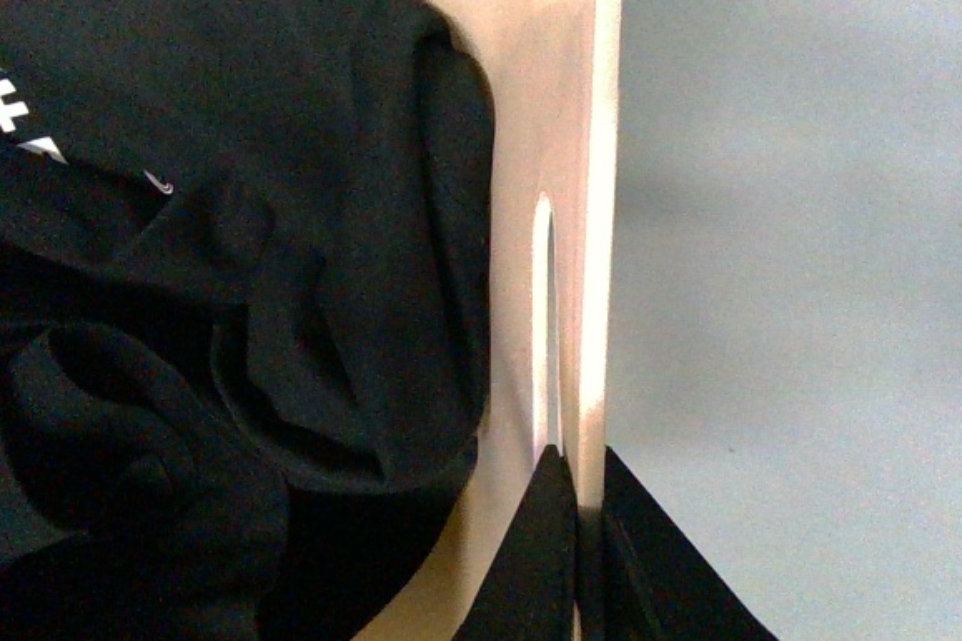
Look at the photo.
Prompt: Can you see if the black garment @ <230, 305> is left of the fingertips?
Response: yes

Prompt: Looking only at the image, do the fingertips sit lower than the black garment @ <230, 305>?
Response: Yes.

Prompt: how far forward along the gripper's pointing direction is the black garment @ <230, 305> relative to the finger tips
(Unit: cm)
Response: Around 12.7 cm to go.

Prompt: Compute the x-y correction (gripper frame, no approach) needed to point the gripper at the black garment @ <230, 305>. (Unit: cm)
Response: It's 10.5 cm to the left and 4.4 cm down in the gripper's frame.

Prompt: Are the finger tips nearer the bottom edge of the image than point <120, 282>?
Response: Yes.

